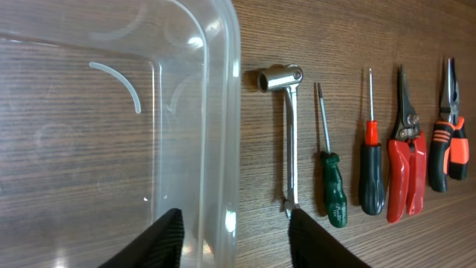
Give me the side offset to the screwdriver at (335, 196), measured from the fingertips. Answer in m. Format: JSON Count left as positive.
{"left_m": -0.087}

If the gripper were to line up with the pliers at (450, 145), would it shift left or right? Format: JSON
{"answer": "right"}

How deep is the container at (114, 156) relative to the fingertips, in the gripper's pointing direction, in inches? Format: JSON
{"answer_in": 2.3}

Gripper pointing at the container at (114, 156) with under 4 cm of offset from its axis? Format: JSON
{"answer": false}

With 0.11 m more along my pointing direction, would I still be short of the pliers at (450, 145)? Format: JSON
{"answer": true}

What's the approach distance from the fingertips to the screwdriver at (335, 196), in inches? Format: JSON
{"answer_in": 3.9}

